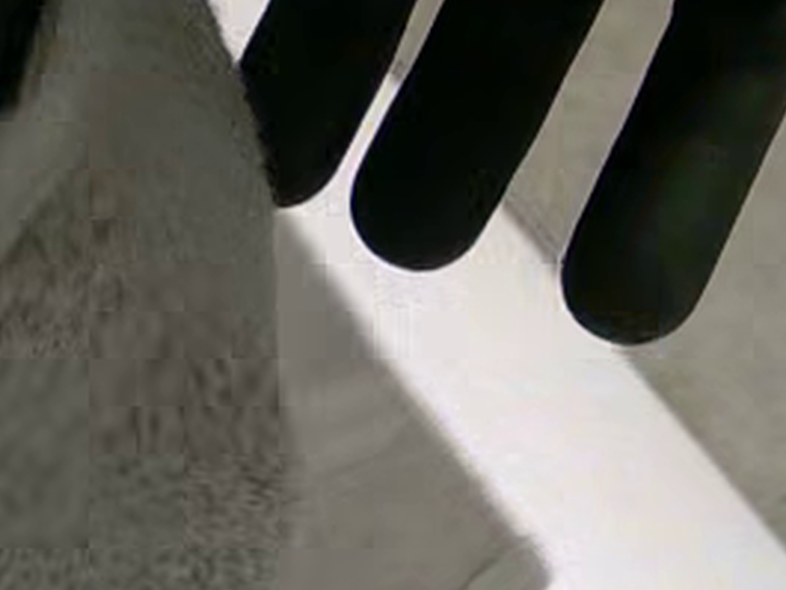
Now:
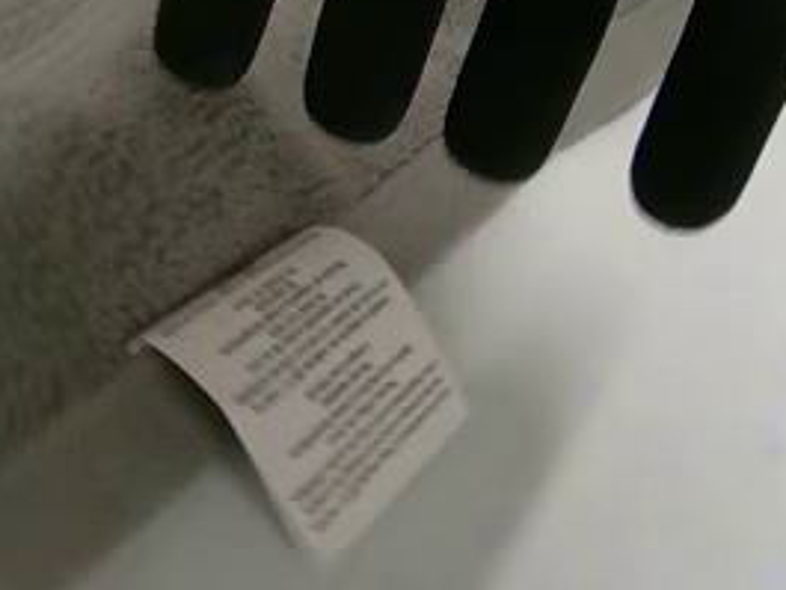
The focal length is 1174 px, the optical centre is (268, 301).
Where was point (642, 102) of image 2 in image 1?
out of view
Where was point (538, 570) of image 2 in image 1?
out of view
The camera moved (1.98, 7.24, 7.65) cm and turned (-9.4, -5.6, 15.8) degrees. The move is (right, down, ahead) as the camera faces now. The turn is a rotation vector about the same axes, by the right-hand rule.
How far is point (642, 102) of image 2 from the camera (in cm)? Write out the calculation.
Match in image 1: out of view, so can't triangulate
Depth ~ 28.9 cm
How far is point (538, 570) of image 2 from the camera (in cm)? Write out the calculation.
Match in image 1: out of view, so can't triangulate
Depth ~ 17.8 cm
